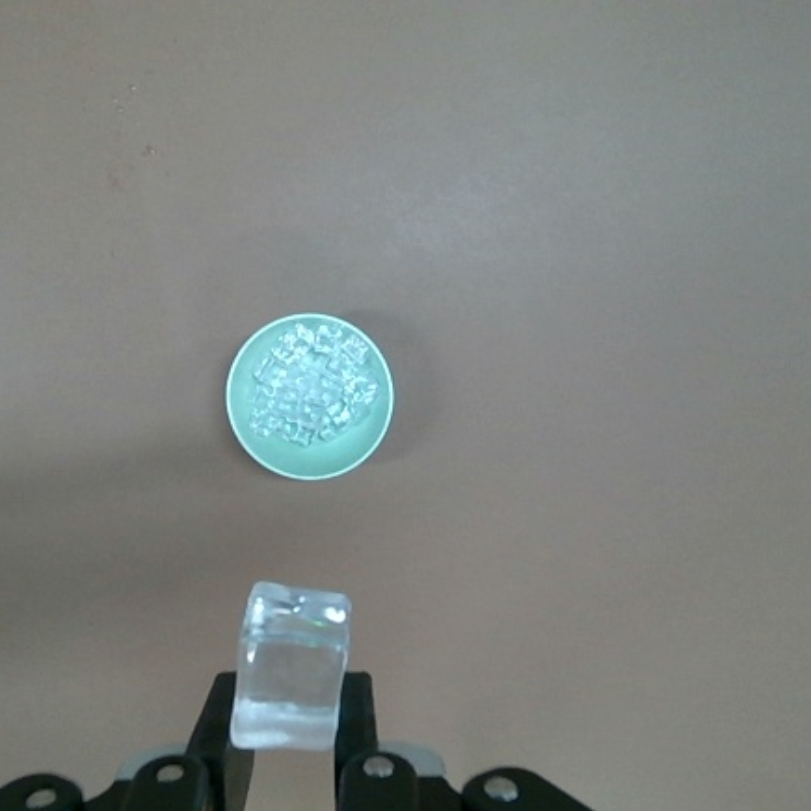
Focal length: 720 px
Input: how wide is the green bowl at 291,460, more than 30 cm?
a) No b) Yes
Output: a
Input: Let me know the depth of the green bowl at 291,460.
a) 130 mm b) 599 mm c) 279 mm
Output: b
